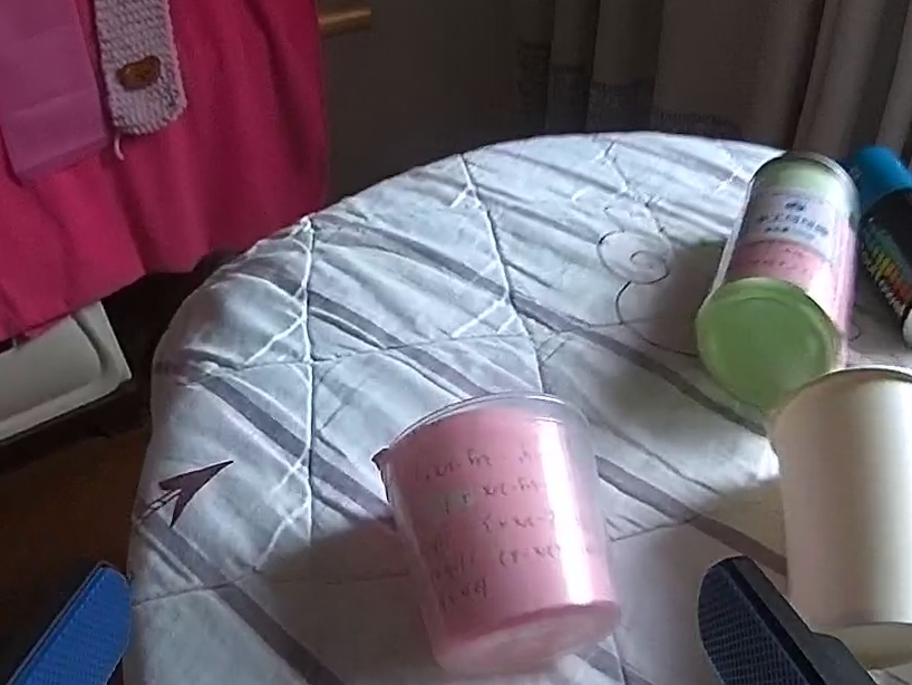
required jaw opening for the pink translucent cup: 5.6 centimetres
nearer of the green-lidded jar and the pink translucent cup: the pink translucent cup
